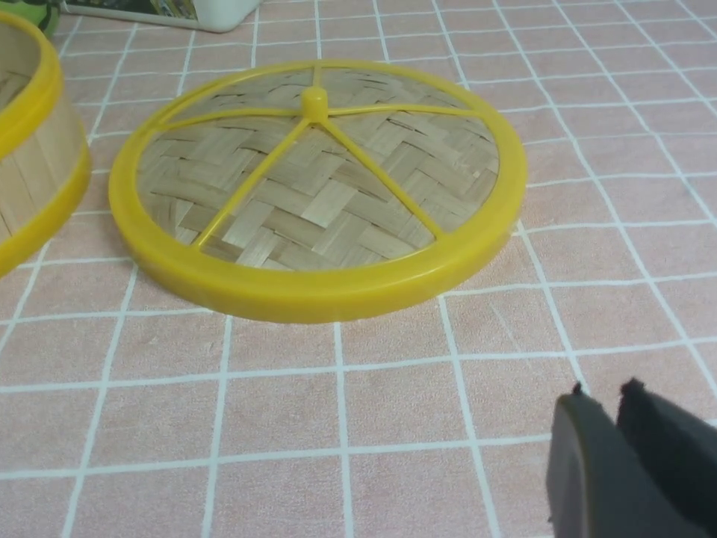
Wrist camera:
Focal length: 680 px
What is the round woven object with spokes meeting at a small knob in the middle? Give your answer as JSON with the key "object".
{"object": "lid"}
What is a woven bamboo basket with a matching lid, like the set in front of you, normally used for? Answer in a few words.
Steaming or holding food
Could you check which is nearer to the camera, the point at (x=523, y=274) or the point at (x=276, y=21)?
The point at (x=523, y=274)
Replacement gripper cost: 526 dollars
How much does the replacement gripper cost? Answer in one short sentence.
The replacement gripper costs 526 dollars.
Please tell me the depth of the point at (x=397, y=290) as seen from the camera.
30.3 cm
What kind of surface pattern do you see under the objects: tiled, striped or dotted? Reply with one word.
Tiled
